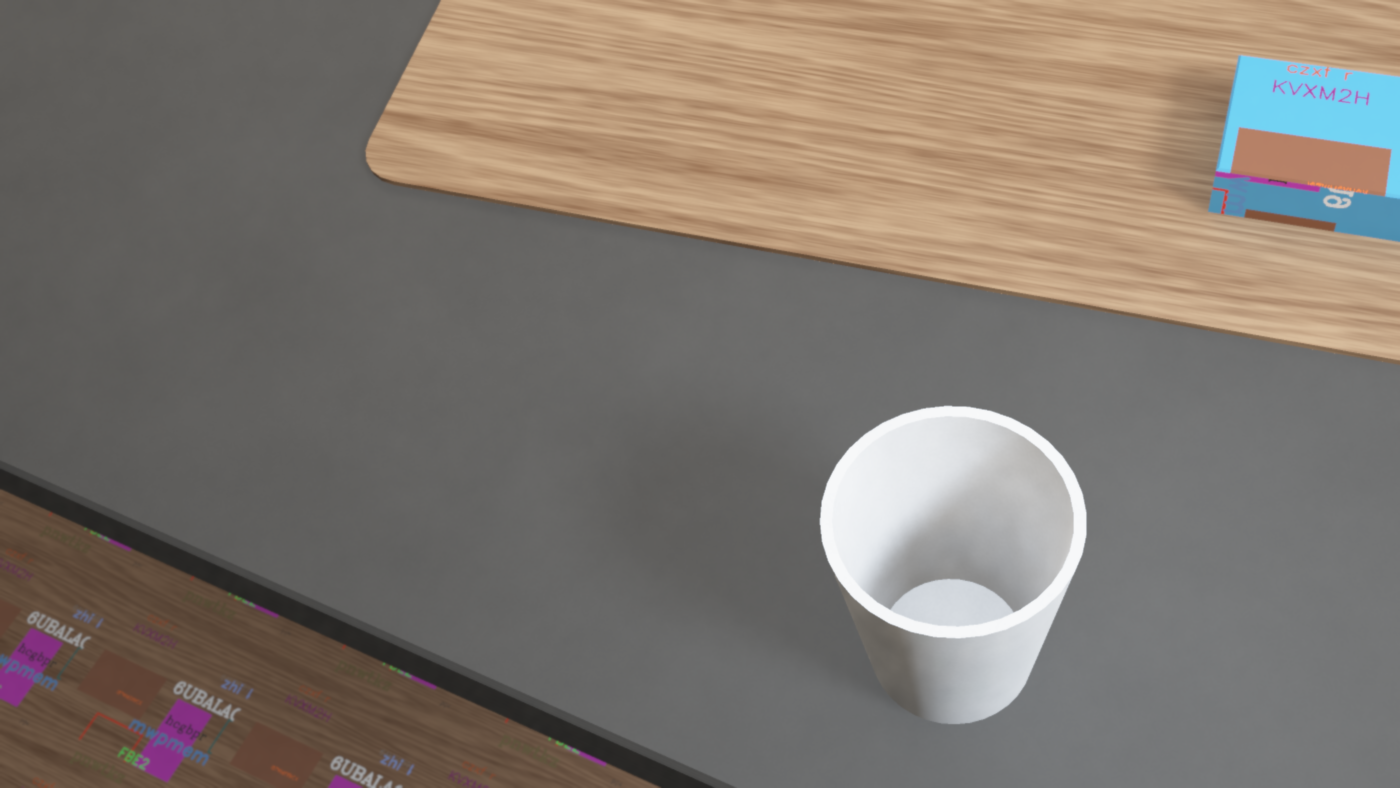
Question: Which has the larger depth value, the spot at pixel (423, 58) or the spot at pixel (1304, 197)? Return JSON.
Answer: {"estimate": "spot at pixel (423, 58)"}

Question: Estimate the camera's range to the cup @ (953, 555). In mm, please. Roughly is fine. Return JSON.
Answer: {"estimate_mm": 526}

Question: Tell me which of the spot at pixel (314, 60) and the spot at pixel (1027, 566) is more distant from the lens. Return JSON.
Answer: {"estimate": "spot at pixel (314, 60)"}

